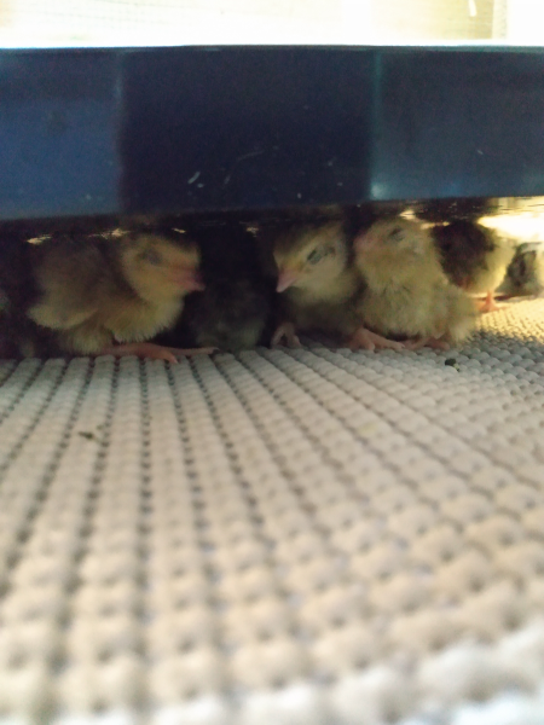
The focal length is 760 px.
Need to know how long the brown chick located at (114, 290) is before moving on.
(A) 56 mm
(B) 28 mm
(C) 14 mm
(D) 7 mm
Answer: A
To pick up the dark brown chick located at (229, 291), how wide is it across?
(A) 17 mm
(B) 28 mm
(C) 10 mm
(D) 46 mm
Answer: B
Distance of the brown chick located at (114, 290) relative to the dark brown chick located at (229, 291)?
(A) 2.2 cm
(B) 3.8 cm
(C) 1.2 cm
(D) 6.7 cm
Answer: B
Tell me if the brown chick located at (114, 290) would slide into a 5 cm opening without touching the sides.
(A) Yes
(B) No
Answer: A
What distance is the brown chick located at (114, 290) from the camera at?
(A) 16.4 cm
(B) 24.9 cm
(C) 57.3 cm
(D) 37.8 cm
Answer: B
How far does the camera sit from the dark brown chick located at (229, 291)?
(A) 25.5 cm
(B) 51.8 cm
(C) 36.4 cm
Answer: A
